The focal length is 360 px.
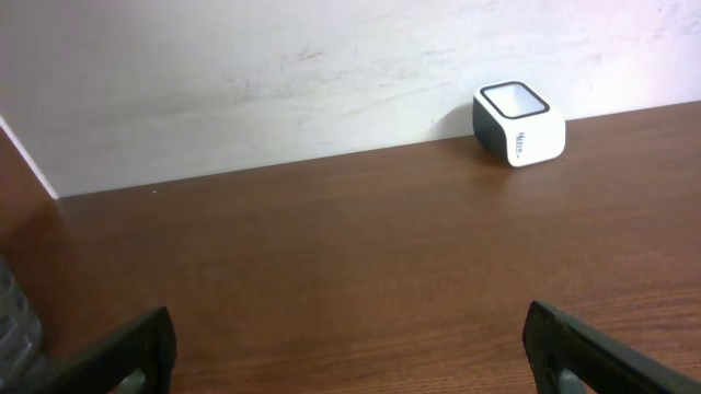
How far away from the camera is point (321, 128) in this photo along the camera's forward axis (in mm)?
603

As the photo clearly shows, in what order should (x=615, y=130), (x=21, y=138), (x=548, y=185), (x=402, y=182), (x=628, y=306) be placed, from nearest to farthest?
(x=628, y=306), (x=548, y=185), (x=402, y=182), (x=615, y=130), (x=21, y=138)

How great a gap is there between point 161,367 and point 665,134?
0.680m

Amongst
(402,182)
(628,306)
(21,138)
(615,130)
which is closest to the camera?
(628,306)

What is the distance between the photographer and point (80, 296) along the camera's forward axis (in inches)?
15.26

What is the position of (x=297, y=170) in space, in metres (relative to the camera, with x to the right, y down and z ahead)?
(-0.090, -0.045, 0.588)

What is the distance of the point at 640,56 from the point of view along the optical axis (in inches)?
22.17

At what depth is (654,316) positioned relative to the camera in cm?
27.1

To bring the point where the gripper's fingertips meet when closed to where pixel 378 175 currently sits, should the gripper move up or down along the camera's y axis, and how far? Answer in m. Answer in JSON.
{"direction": "up", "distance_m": 0.066}

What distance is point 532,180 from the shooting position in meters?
0.461

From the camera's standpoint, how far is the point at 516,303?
299 millimetres

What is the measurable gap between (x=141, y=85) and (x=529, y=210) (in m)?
0.590

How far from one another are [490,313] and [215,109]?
0.504 metres

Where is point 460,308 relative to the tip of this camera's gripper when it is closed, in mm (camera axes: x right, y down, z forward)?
(94, 61, 209)

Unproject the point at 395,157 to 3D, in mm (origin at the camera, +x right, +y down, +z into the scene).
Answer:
(71, -66, 577)

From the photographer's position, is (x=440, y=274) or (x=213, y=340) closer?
(x=213, y=340)

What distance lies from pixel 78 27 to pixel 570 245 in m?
0.704

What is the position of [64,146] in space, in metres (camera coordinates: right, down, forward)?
(-0.494, -0.088, 0.602)

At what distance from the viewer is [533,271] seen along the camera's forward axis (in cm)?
32.7

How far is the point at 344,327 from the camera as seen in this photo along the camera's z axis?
304 mm

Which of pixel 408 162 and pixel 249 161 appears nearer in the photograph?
pixel 408 162

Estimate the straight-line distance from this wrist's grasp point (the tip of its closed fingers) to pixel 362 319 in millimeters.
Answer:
226

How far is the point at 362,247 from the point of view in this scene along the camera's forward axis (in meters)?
0.393

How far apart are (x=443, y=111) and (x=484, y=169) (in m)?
0.143

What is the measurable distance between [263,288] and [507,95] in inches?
16.78

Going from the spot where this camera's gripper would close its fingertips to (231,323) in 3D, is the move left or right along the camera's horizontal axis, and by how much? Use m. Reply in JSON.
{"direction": "left", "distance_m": 0.109}
